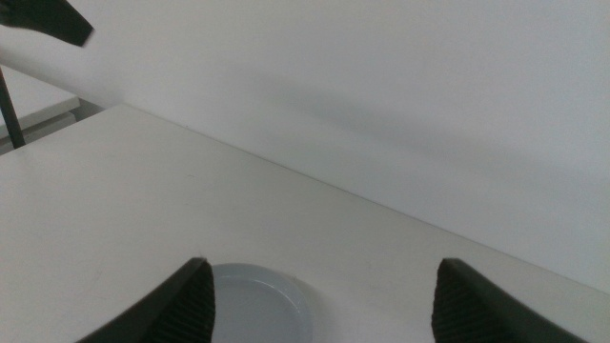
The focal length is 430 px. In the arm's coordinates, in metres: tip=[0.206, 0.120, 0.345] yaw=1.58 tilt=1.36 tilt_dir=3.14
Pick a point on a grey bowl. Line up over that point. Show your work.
Grey bowl: at (253, 300)
Spot straight below the gripper: below the picture
Gap right in the picture ~ -0.045 m
Gap up in the picture ~ 0.274 m
Picture right, in the arm's axes = (cos(yaw), sin(yaw)) = (cos(1.58), sin(1.58)) = (-0.009, 1.000)
Picture up, in the arm's axes = (-sin(yaw), cos(yaw)) = (-1.000, -0.009)
Move = gap right * picture right + gap up * picture up = -0.045 * (-0.009, 1.000) + 0.274 * (-1.000, -0.009) = (-0.274, -0.047) m
Goal = tip + move = (0.206, 0.120) + (-0.274, -0.047) = (-0.068, 0.073) m
Length of the move = sqrt((-0.274)**2 + (-0.047)**2) = 0.278 m
Lined up before the move (within 0.02 m)? 0.278 >= 0.02, so no
